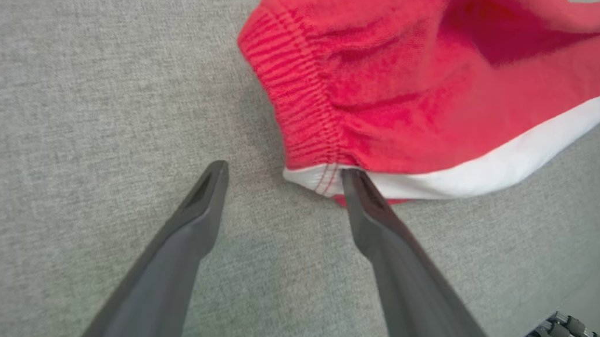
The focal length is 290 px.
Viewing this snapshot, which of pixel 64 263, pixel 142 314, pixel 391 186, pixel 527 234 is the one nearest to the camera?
pixel 142 314

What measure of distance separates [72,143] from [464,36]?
0.162 meters

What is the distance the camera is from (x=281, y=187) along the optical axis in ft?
0.394

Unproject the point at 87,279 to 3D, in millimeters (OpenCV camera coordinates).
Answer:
(-72, 38, 90)

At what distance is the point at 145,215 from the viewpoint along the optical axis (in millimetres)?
100

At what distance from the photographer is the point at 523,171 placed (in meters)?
0.163

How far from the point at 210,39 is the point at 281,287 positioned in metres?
0.109

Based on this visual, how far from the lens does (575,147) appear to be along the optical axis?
0.660 feet

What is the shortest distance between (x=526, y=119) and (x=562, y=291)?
0.106m

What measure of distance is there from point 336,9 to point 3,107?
119 mm

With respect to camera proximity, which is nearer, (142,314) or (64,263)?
(142,314)

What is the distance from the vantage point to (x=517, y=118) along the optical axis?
16.7 cm

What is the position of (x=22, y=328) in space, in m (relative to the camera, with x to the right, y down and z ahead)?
(-0.089, 0.052, 0.082)

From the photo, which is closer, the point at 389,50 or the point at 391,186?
the point at 389,50

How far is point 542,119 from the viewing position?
0.180m

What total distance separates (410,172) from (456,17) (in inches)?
2.54

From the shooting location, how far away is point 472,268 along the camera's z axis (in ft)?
0.499

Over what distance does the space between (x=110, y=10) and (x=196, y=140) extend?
0.066 metres

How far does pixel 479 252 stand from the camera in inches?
6.10

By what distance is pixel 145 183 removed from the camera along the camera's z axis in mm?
101

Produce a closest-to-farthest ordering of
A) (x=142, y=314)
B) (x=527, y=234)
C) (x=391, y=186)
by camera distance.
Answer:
(x=142, y=314), (x=391, y=186), (x=527, y=234)

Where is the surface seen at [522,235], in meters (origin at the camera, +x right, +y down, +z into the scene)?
(0.126, 0.038, 0.169)

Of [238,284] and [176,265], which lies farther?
[238,284]
